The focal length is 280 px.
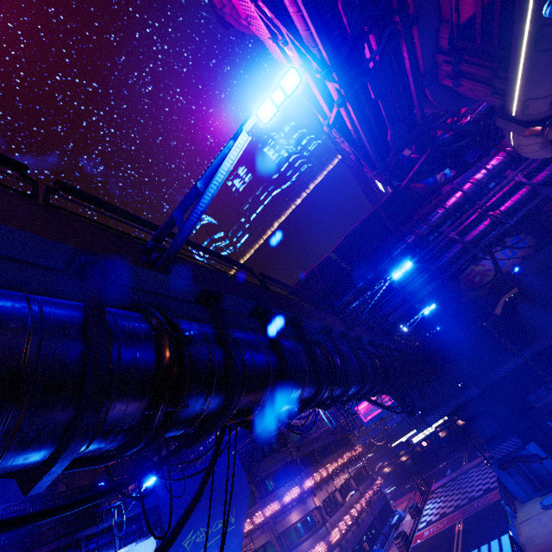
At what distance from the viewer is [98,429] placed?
2855mm

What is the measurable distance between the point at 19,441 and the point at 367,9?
10506 mm

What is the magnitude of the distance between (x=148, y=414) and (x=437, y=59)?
12.9 metres

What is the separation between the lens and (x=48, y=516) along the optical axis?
2945mm

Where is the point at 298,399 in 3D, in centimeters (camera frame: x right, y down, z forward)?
(51, 279, 622)

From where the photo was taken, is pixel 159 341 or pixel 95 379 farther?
pixel 159 341

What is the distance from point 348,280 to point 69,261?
20.6m

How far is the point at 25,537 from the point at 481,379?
105ft

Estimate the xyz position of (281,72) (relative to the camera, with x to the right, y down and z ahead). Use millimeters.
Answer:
(71, -2594, 3510)

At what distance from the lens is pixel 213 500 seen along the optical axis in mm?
18266

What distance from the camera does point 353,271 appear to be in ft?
72.6

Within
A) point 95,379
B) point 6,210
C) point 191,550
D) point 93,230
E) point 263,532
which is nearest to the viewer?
point 95,379

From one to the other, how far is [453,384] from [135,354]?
100ft

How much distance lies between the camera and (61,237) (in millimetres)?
3146

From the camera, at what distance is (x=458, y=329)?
27.1 meters

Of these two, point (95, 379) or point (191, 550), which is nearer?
point (95, 379)

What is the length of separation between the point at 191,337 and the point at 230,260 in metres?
3.59

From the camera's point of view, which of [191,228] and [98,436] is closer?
[98,436]

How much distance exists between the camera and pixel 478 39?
8.16 meters

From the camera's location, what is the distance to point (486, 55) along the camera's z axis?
8250mm

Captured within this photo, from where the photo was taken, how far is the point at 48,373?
2.47 m

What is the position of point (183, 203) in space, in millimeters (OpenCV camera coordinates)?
(-1390, -1079, 4137)

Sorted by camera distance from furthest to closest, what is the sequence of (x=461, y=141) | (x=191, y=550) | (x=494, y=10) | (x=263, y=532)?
(x=263, y=532) → (x=191, y=550) → (x=461, y=141) → (x=494, y=10)
